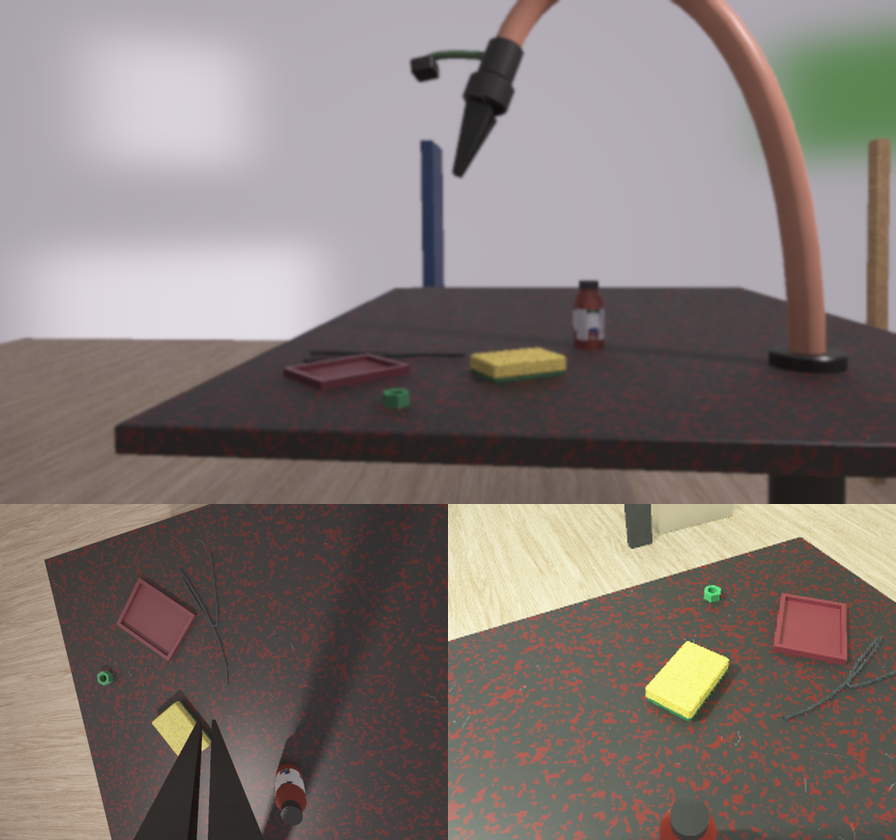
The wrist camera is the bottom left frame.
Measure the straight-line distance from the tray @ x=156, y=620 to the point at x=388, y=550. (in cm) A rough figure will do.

40cm.

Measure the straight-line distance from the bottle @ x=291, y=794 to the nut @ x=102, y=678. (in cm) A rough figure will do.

41cm.

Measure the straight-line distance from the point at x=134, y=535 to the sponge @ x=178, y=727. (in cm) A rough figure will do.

36cm.

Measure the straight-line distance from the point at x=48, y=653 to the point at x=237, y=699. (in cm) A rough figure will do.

153cm.

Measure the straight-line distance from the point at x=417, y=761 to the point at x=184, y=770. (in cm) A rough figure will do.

44cm.

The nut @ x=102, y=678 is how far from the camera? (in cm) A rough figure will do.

49cm.

